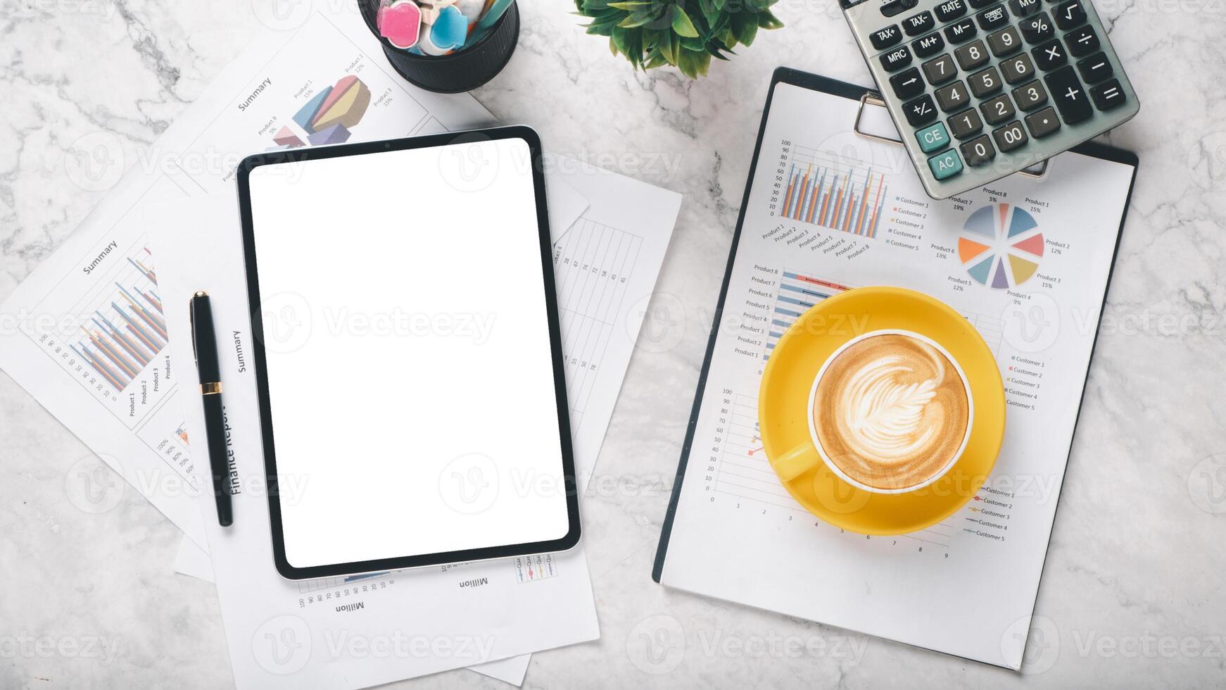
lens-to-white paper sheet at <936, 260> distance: 50.7 cm
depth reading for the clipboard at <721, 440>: 50.9 cm
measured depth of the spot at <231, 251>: 51.0 cm
